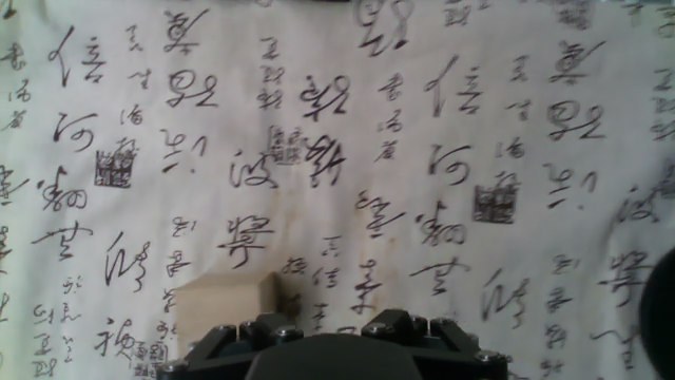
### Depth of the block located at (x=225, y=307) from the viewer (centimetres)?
Approx. 32.6 centimetres

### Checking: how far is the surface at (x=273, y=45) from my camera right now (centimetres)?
Approx. 38.2 centimetres

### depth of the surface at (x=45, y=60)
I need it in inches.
Approx. 15.3 inches

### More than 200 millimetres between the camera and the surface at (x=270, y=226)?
Yes

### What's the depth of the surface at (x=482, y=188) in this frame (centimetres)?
Approx. 37.8 centimetres

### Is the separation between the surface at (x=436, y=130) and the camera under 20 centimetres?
No

